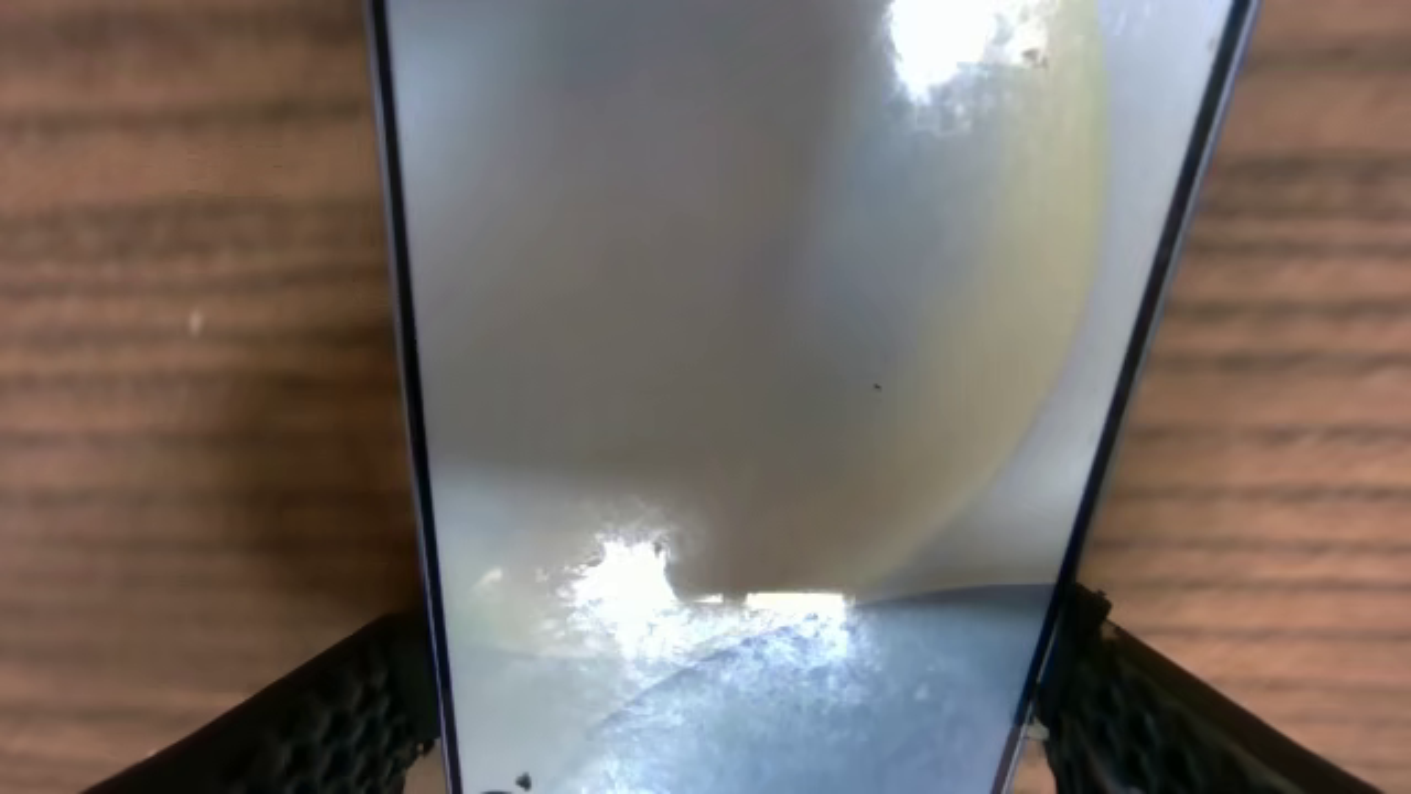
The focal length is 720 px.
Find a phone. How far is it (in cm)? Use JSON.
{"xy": [785, 223], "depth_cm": 7.2}
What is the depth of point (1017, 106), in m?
0.07
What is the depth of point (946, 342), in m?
0.08
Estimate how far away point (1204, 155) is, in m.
0.07
